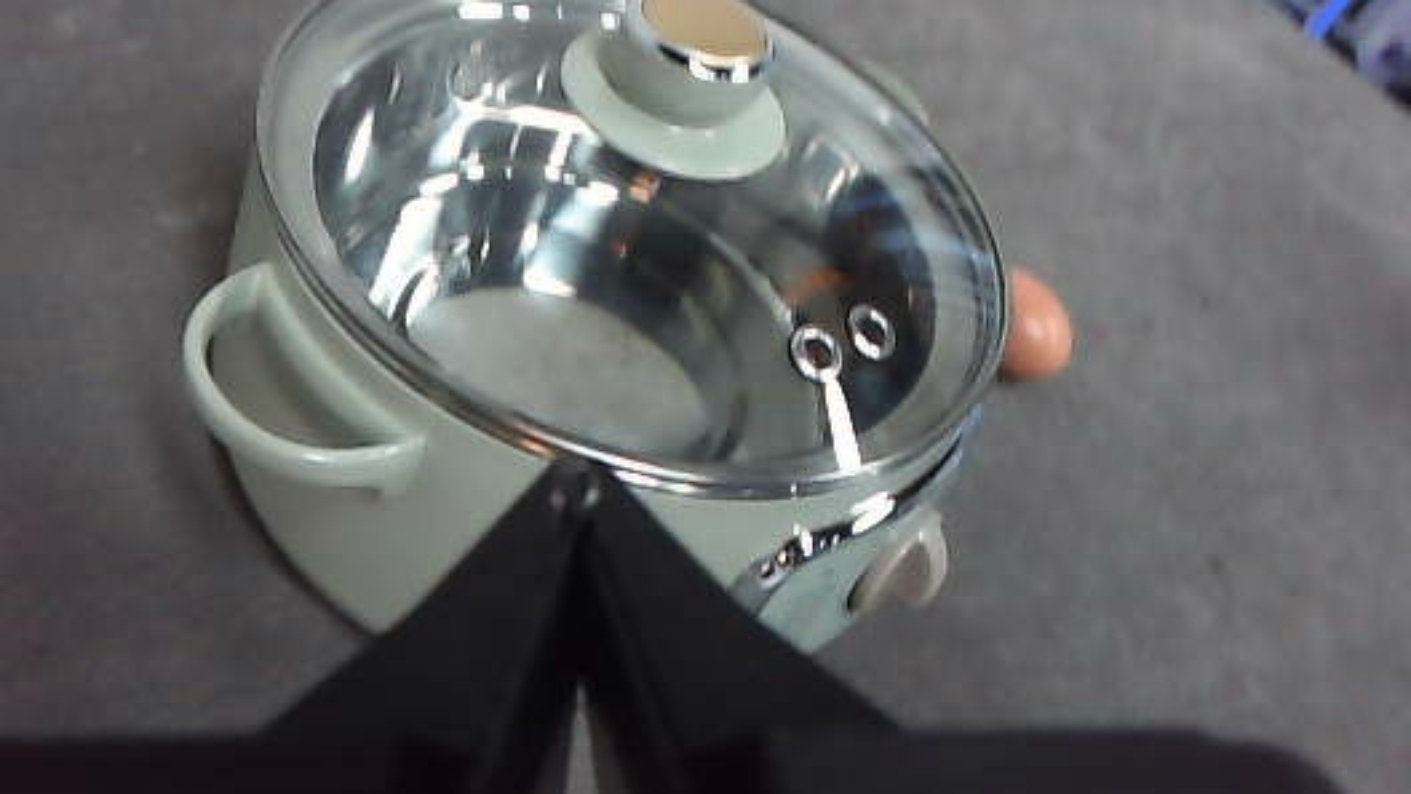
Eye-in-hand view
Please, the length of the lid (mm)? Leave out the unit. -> 232
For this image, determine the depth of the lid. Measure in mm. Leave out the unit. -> 486
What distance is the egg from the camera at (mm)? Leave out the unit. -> 548
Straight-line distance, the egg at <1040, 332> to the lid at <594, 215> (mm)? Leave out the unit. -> 218
